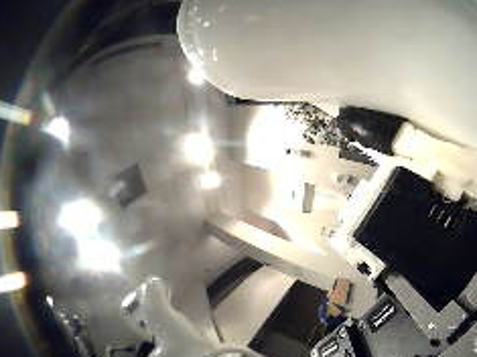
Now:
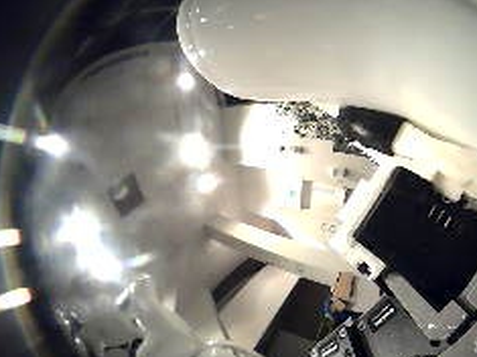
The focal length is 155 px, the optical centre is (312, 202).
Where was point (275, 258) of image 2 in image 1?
[273, 259]
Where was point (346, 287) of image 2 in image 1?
[342, 293]
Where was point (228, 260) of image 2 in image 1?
[225, 258]
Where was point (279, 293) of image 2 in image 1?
[274, 294]
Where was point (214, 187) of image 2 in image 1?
[216, 184]
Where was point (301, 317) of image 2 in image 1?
[295, 319]
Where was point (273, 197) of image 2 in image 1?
[274, 198]
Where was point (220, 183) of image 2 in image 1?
[222, 180]
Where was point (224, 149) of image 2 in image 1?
[228, 146]
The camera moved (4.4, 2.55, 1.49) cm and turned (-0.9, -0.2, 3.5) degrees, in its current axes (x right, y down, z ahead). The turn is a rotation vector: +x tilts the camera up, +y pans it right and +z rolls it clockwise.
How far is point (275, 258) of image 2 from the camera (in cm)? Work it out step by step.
In image 1: (273, 259)
Lens distortion: small
With the camera's turn undone = (273, 259) rotated by (0.9, 0.2, -3.5) degrees = (277, 258)
Parallax in x = 277 - 275 = 2 px, too small to triangulate
Depth by eye: about 292.4 cm
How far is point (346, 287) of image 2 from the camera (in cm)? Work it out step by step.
In image 1: (342, 293)
Lens distortion: too large to triangulate
Depth by eye: about 197.8 cm
